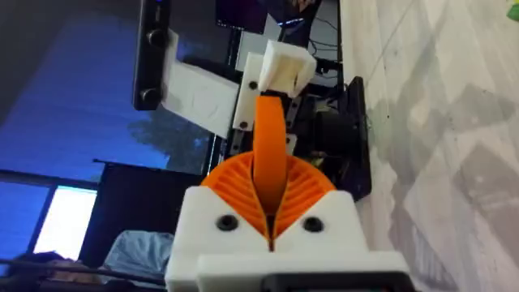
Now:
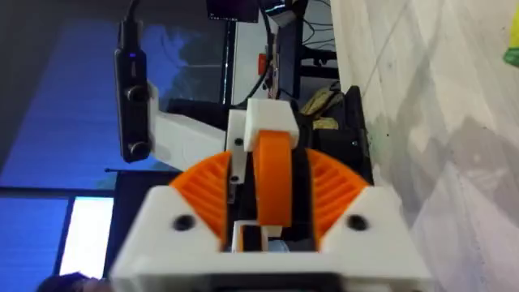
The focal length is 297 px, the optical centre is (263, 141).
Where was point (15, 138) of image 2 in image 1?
[4, 118]
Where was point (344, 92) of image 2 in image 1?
[347, 83]
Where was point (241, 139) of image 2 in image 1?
[255, 83]
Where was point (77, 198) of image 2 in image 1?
[59, 187]
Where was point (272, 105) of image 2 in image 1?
[290, 46]
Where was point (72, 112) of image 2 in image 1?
[68, 99]
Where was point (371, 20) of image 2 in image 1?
[380, 15]
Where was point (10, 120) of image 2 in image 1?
[3, 100]
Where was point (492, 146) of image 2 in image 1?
[490, 106]
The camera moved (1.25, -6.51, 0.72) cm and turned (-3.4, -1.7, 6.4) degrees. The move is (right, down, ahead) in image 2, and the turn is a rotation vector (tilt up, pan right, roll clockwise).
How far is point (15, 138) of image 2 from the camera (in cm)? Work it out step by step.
In image 1: (4, 118)
Lens distortion: small
Corrected for the turn = (4, 118) rotated by (3.4, 1.7, -6.4) degrees = (16, 129)
Shift in y = 129 - 138 = -9 px, too small to triangulate
Depth ≈ 225.5 cm
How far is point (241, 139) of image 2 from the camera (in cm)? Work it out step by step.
In image 1: (255, 83)
Lens distortion: small
Corrected for the turn = (255, 83) rotated by (3.4, 1.7, -6.4) degrees = (256, 65)
Shift in y = 65 - 139 = -74 px
Pixels from centre = 65 - 141 = -76 px
Depth = (focal length * move down - pixels from centre * move ahead) / shift = (297 * (-6.51) - (-76) * 0.72) / (-74) = (-1933.47 - (-54.72)) / (-74) = -1878.75 / (-74) = 25.4 cm
